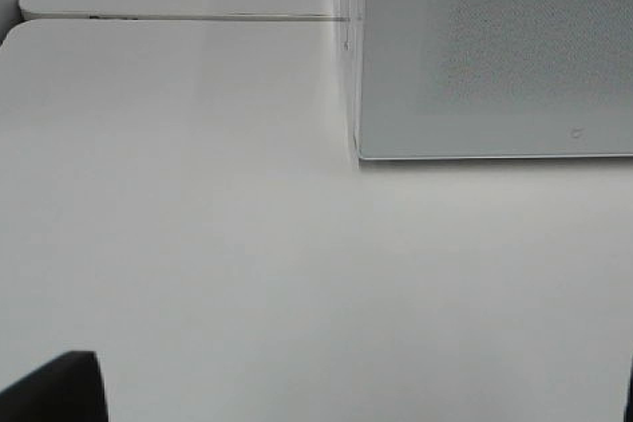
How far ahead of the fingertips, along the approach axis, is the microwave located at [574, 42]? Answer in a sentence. The forward offset of the microwave located at [574, 42] from the gripper's fingertips along the approach axis is 0.349 m.
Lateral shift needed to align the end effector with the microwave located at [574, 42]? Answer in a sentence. Lining my fingers up with the microwave located at [574, 42] takes a sideways move of 0.140 m to the right.
